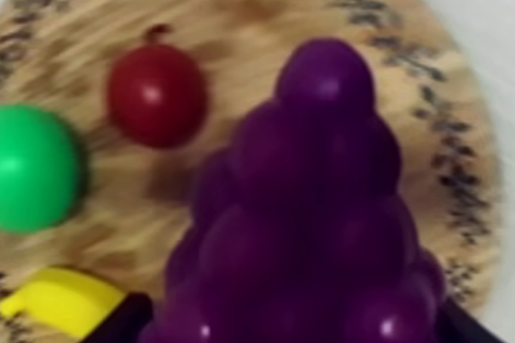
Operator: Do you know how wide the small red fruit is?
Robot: 1.9 inches
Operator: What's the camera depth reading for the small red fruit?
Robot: 9.8 inches
